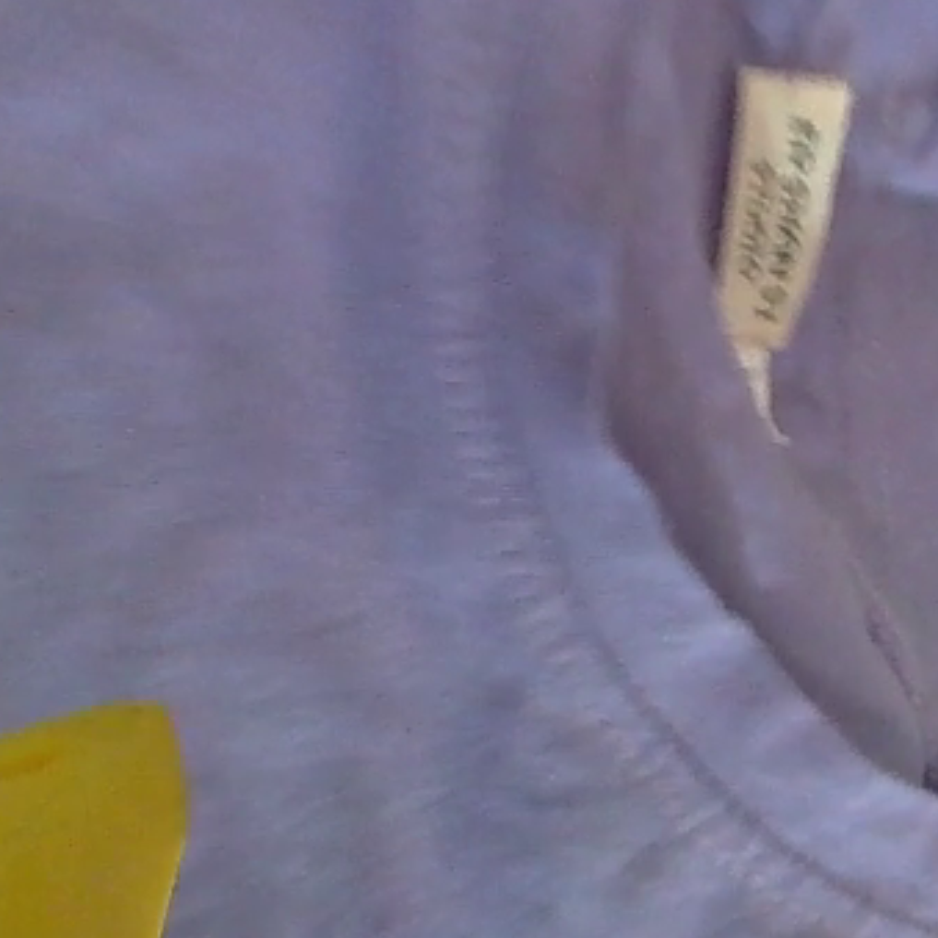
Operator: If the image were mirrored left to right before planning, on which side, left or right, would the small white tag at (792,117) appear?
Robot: left
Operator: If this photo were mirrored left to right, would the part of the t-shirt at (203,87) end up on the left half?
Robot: no
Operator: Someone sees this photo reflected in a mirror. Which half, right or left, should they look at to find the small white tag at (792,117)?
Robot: left
